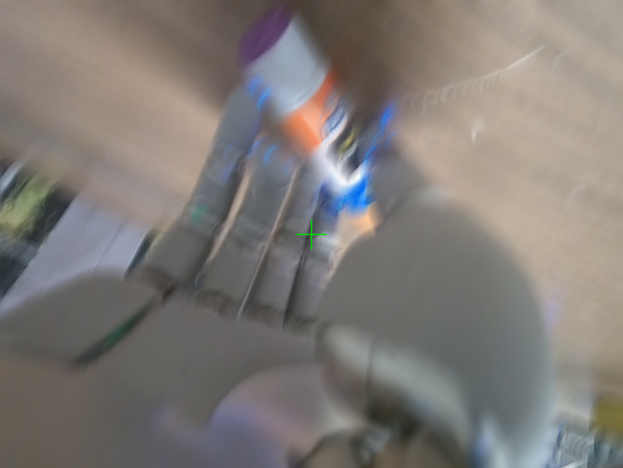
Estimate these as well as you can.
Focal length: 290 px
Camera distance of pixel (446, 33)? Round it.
9 cm
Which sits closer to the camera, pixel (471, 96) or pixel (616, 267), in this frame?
pixel (471, 96)
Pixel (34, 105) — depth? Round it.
27 cm
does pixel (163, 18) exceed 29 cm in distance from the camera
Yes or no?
no
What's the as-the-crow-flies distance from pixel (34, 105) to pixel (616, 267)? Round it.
44 cm
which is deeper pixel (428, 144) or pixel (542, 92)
pixel (428, 144)
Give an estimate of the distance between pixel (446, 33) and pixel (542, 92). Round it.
4 cm
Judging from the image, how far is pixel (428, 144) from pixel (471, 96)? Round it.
3 cm
